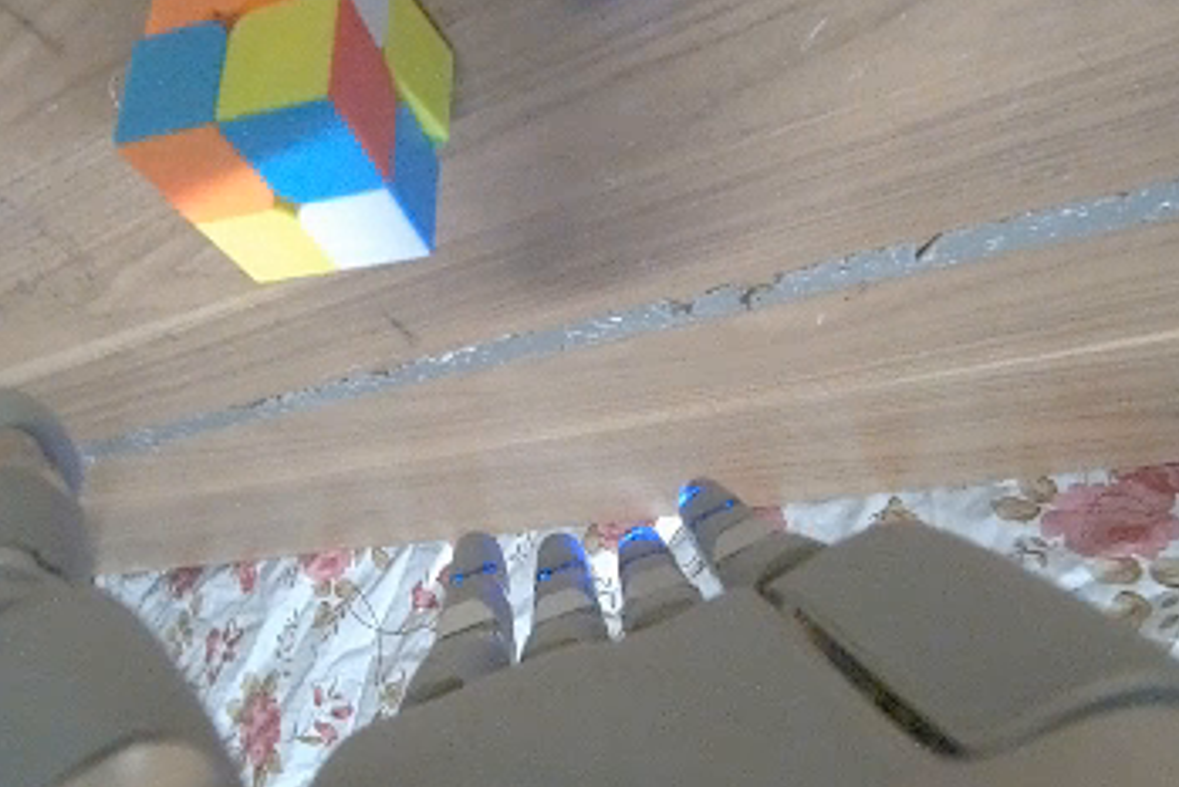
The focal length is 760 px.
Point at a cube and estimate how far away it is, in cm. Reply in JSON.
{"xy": [309, 86], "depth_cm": 14.0}
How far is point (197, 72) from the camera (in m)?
0.149
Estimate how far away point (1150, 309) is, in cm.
27.8
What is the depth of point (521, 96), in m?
0.197
